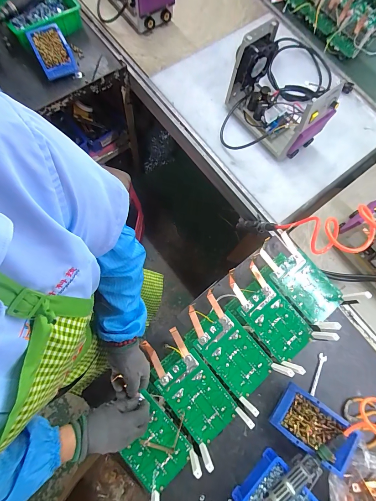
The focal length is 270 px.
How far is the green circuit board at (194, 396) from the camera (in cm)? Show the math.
Edge pixels: (165, 357), (222, 431)
True size: about 20.0 cm
Size in the image = sqrt((222 - 165)^2 + (431 - 357)^2) = 93 px
Distance = focal length * true size / size in the image = 270 * 20.0 / 93 = 58.1 cm
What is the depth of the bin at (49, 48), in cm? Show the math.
Edge pixels: (40, 26), (65, 76)
True size: about 18.6 cm
Size in the image = sqrt((65 - 40)^2 + (76 - 26)^2) = 56 px
Distance = focal length * true size / size in the image = 270 * 18.6 / 56 = 89.7 cm
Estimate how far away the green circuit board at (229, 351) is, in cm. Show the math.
Edge pixels: (188, 309), (255, 390)
True size: about 23.9 cm
Size in the image = sqrt((255 - 188)^2 + (390 - 309)^2) = 105 px
Distance = focal length * true size / size in the image = 270 * 23.9 / 105 = 61.5 cm
